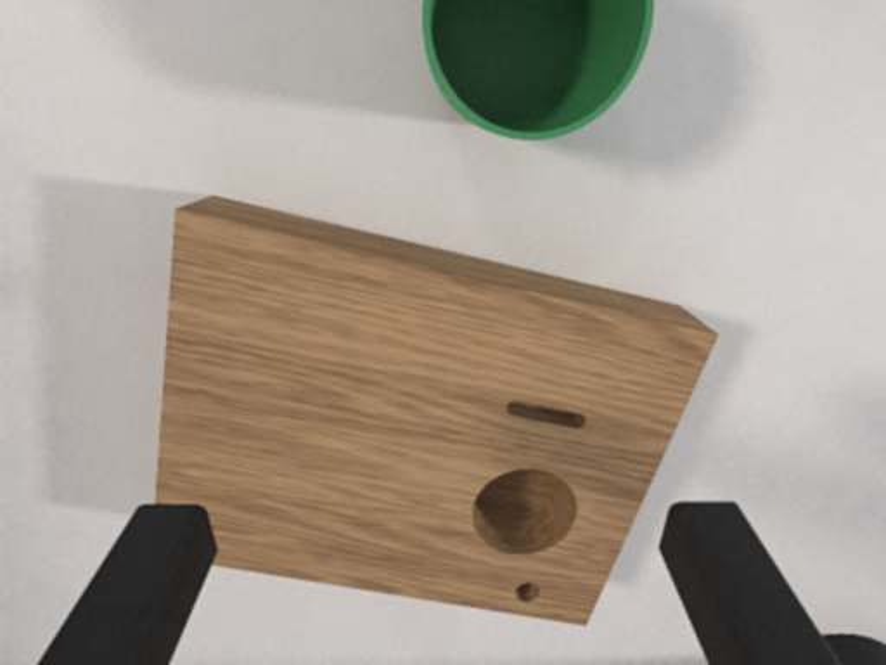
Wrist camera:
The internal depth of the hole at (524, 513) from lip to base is 0.023m.
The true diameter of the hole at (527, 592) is 0.009m.
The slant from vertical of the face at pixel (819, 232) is 90 deg.
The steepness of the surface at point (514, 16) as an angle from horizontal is 0 deg.
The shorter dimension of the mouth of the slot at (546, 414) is 0.006m.
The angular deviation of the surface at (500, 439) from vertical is 90 deg.
